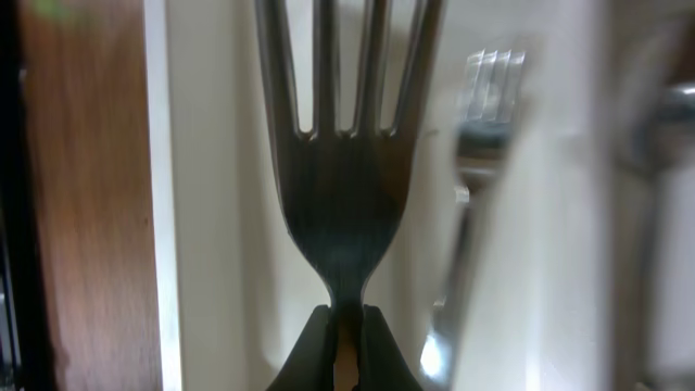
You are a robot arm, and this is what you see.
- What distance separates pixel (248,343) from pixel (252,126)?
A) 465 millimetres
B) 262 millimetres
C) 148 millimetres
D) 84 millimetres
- C) 148 millimetres
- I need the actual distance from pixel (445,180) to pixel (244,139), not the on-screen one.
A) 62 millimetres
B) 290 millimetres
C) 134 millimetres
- C) 134 millimetres
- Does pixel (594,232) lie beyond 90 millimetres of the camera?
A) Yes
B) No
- A) Yes
